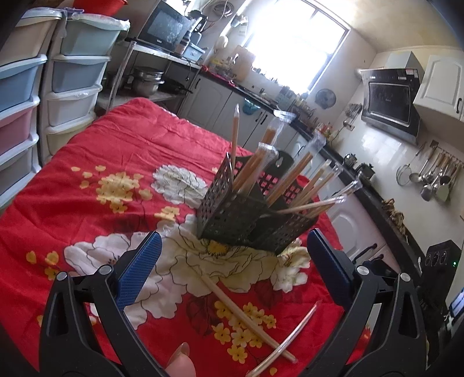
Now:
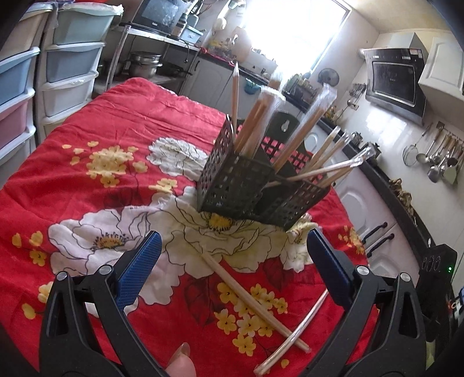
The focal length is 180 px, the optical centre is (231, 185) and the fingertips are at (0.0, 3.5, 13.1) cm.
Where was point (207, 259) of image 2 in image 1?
[206, 280]
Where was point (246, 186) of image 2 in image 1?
[242, 218]
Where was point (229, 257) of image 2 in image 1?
[225, 279]
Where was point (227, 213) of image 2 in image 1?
[224, 239]
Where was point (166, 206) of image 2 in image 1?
[170, 233]
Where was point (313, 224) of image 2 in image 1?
[302, 248]
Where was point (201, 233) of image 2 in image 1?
[200, 258]
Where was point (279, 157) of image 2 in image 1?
[272, 192]
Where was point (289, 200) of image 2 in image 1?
[280, 229]
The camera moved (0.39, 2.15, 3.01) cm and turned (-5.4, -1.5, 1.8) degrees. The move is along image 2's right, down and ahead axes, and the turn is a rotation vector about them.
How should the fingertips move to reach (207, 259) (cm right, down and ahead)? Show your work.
In image 1: (206, 280)
Lens distortion: too large to triangulate
Depth ≈ 19.4 cm
Right of the camera ≈ -2.8 cm
Down from the camera ≈ 8.6 cm
Offset = (right, down, depth) − fingertips = (-2.8, 8.6, 19.4) − (0.0, 3.5, 13.1) = (-2.8, 5.1, 6.3) cm
Would closing now pinch that exact spot? no
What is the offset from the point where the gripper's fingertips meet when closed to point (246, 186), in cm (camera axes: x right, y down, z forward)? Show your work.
In image 1: (242, 218)
Lens distortion: too large to triangulate
Depth ≈ 22.5 cm
Right of the camera = (x − centre x) × depth ÷ focal length = (246 − 231) × 22.5 ÷ 180 = 1.9 cm
Down from the camera = (y − centre y) × depth ÷ focal length = (186 − 185) × 22.5 ÷ 180 = 0.1 cm
Offset = (right, down, depth) − fingertips = (1.9, 0.1, 22.5) − (0.0, 3.5, 13.1) = (1.9, -3.4, 9.4) cm
Would closing now pinch that exact spot? no
